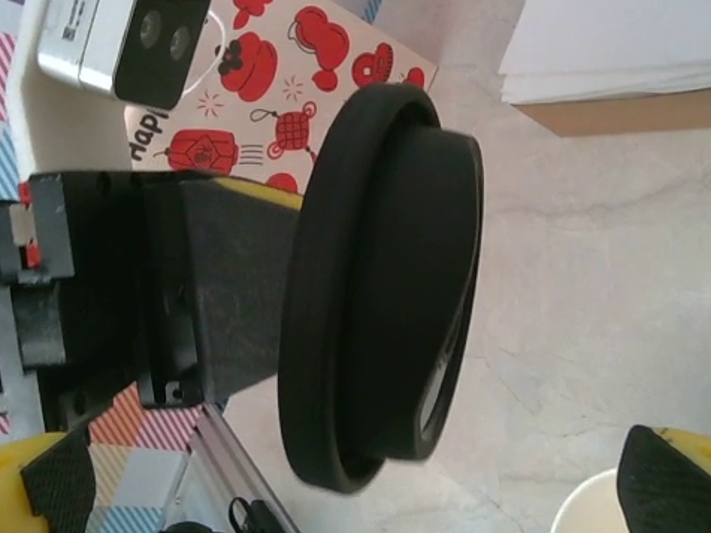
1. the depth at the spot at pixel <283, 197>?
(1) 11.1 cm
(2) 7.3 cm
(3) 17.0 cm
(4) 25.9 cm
3
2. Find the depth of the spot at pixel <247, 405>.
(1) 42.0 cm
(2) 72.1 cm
2
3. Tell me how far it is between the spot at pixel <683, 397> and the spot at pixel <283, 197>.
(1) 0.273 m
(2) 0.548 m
1
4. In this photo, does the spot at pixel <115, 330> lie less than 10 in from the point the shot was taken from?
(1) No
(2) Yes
2
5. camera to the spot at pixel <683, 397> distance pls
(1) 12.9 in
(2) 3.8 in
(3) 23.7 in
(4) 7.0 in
1
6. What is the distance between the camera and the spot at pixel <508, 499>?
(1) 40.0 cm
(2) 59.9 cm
1
